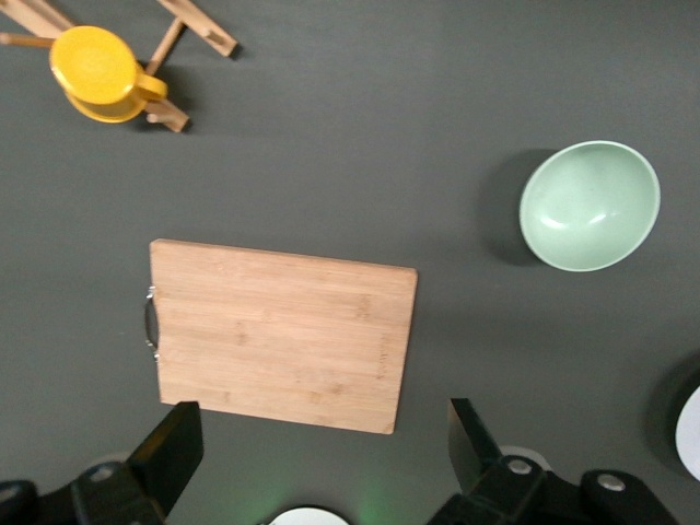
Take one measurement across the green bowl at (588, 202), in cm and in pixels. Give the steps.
True size ≈ 13.4 cm
Edge pixels: (590, 141), (590, 270)
Size in pixels = 270 − 141 = 129 px
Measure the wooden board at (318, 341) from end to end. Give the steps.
True size ≈ 32.3 cm
Edge pixels: (159, 321), (404, 352)
Size in pixels = √((404 − 159)² + (352 − 321)²) = 247 px
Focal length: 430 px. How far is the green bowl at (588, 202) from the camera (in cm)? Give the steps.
Depth = focal length × true size ÷ size in pixels = 430 × 13.4 ÷ 129 = 44.7 cm
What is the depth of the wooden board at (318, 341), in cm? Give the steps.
Depth = focal length × true size ÷ size in pixels = 430 × 32.3 ÷ 247 = 56.2 cm
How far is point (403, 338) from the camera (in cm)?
53.4
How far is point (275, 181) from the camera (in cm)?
49.8
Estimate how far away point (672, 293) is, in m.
0.500
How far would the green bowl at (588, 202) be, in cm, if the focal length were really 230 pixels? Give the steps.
Depth = focal length × true size ÷ size in pixels = 230 × 13.4 ÷ 129 = 23.9 cm
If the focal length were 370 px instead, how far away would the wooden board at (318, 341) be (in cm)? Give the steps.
Depth = focal length × true size ÷ size in pixels = 370 × 32.3 ÷ 247 = 48.4 cm
